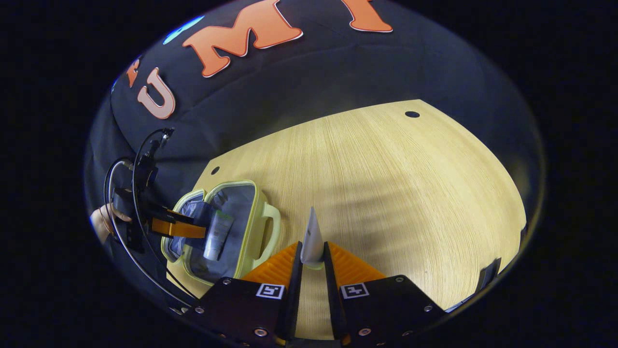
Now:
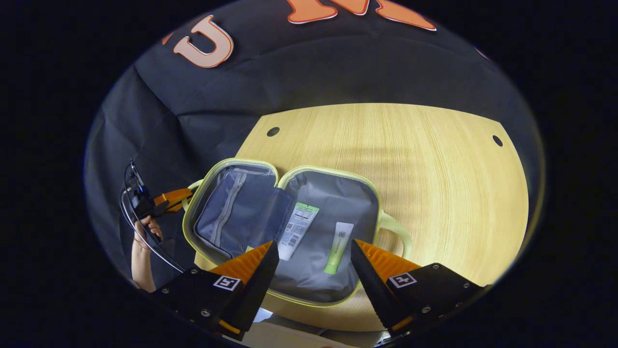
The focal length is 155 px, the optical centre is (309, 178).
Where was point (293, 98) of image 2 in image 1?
[224, 139]
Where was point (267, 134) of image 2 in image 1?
[211, 173]
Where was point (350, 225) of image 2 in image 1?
hidden
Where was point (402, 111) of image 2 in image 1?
[307, 127]
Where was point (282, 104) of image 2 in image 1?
[218, 146]
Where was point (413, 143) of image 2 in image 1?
[311, 148]
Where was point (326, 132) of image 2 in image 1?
[247, 161]
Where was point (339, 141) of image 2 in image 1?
[255, 165]
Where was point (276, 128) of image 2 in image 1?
[217, 167]
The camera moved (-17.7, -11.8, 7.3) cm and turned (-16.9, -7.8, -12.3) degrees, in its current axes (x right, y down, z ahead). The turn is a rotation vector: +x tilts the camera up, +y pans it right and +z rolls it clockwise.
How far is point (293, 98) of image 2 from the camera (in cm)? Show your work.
In image 1: (224, 139)
Lens distortion: too large to triangulate
Estimated depth ≈ 47.1 cm
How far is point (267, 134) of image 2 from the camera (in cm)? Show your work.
In image 1: (211, 173)
Lens distortion: too large to triangulate
Estimated depth ≈ 56.4 cm
